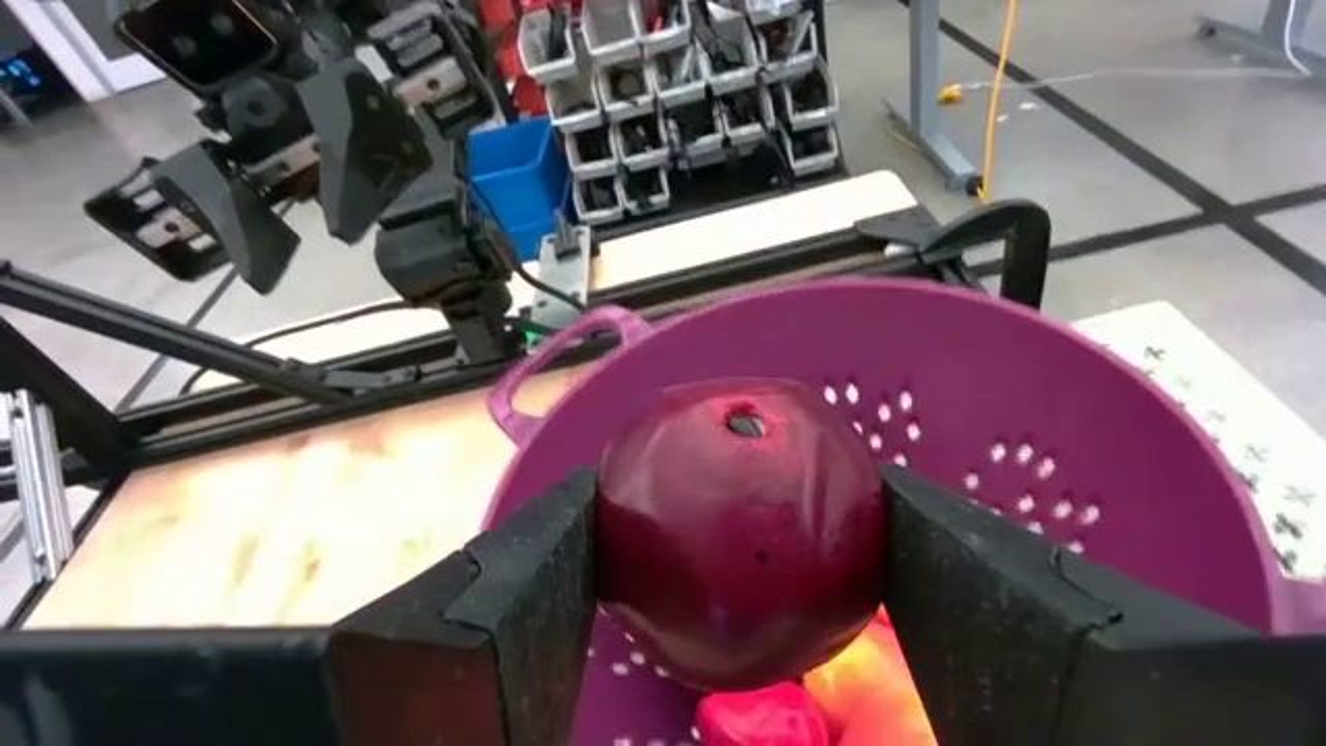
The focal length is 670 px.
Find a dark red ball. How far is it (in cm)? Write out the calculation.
Position in the image: (740, 525)
Opposite edges: (740, 378), (740, 689)
Size in pixels = 689 - 378 = 311 px
True size ≈ 4.5 cm
Depth = focal length · true size / size in pixels = 670 · 4.5 / 311 = 9.7 cm
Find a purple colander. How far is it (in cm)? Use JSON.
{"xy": [1078, 448], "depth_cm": 14.8}
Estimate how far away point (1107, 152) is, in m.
2.129
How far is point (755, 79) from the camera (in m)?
2.025
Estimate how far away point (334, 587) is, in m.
0.449
